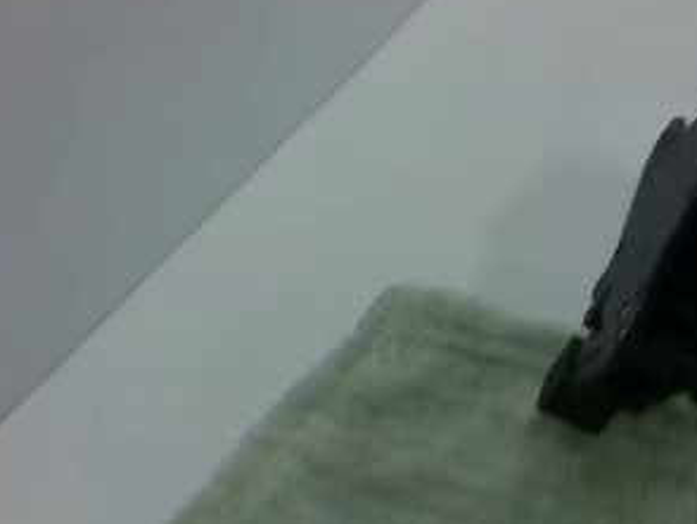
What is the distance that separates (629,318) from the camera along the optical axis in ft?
1.099

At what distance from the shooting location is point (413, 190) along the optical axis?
51.0cm

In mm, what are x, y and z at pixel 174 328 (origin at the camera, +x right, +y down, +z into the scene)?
(-60, 23, 494)

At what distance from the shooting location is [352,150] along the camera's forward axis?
0.540 m

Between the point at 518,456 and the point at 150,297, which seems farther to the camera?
the point at 150,297

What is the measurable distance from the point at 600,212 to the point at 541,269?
29 mm

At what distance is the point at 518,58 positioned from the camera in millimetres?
552

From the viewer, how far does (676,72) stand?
51.5 cm

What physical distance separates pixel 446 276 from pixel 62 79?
0.451 ft

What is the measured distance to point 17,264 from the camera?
1.540 ft

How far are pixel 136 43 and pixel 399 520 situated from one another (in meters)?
0.184

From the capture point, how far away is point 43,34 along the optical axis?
1.456ft

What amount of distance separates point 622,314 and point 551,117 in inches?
7.37

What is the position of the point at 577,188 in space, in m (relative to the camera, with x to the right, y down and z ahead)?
(0.076, -0.024, 0.485)

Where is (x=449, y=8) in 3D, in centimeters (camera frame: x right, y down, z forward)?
(4.0, -10.2, 59.2)

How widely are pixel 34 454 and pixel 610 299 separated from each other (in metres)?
0.206

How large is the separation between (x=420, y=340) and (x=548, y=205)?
0.247 ft

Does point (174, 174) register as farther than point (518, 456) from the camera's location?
Yes

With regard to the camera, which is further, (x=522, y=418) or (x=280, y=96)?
(x=280, y=96)

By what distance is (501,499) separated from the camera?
1.278 ft

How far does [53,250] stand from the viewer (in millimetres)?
479
